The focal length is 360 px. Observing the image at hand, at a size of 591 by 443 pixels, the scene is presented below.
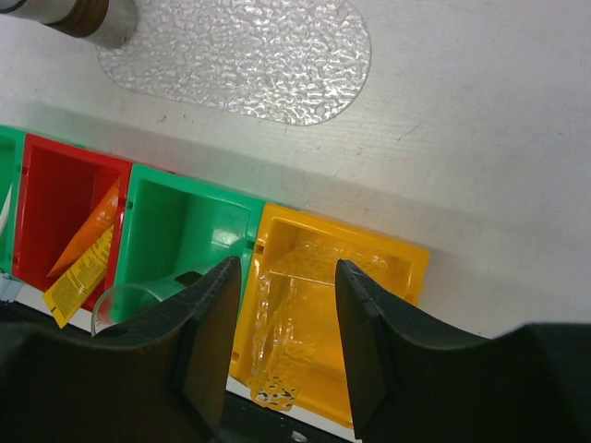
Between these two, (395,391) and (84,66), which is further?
(84,66)

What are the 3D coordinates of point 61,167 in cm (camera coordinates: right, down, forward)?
(-23.1, -5.2, 35.8)

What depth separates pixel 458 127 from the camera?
0.966 ft

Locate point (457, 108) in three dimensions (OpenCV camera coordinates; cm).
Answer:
(13.3, -9.1, 29.3)

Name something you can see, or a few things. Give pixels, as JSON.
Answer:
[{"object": "orange bin", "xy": [388, 268]}]

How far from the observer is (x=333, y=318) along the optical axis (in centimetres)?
33.9

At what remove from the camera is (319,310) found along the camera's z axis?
342mm

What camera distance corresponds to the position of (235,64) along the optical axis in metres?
0.344

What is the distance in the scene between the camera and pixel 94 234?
0.371m

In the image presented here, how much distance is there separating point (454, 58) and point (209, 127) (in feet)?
0.747

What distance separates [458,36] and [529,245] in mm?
176

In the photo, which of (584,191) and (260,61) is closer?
(584,191)

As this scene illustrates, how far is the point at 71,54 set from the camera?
1.311ft

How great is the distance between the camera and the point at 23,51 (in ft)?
1.374

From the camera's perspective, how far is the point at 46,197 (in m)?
0.355

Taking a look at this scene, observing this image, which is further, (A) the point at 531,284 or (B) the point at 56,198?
(B) the point at 56,198

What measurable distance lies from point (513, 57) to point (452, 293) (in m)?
0.195
